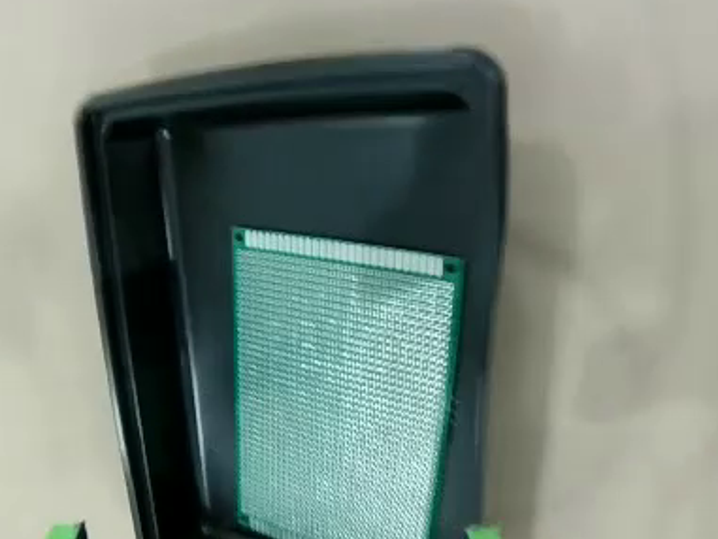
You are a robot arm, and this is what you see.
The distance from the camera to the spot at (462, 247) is 7 inches.
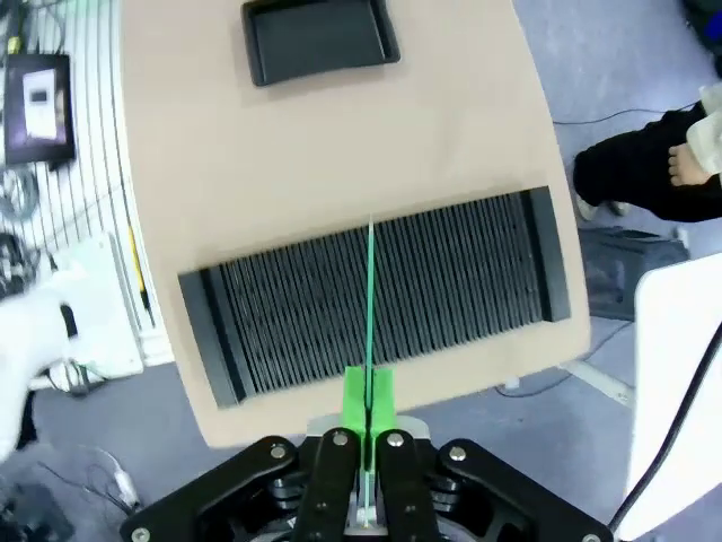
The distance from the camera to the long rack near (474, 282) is 20 inches.
